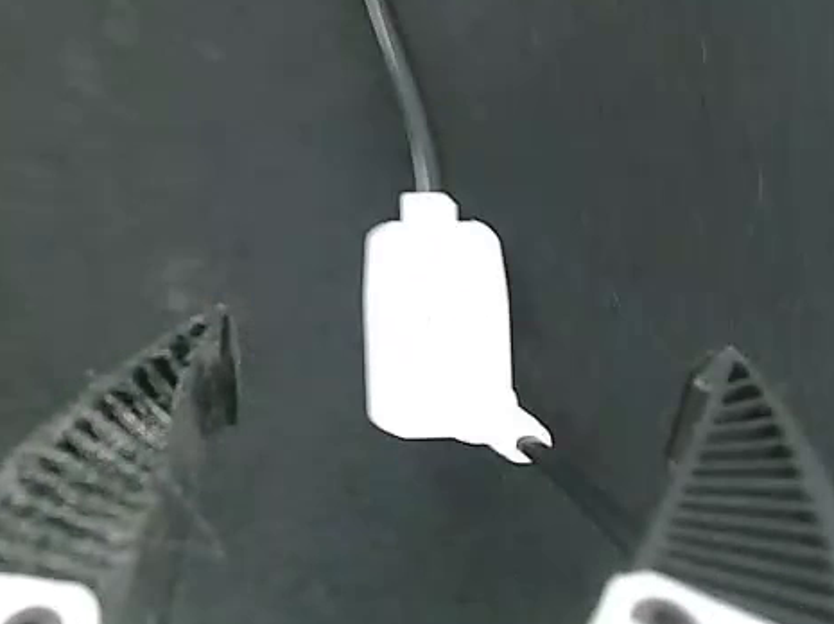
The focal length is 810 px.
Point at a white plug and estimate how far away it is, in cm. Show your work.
Pixel: (438, 307)
Edge pixels: (400, 200), (463, 439)
Size in the image = sqrt((463 - 400)**2 + (439 - 200)**2) = 247 px
Real size ~ 6.1 cm
Depth = focal length * real size / size in the image = 810 * 6.1 / 247 = 20.0 cm
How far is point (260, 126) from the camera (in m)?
0.208
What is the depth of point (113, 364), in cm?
19.6
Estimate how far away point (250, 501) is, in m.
0.196
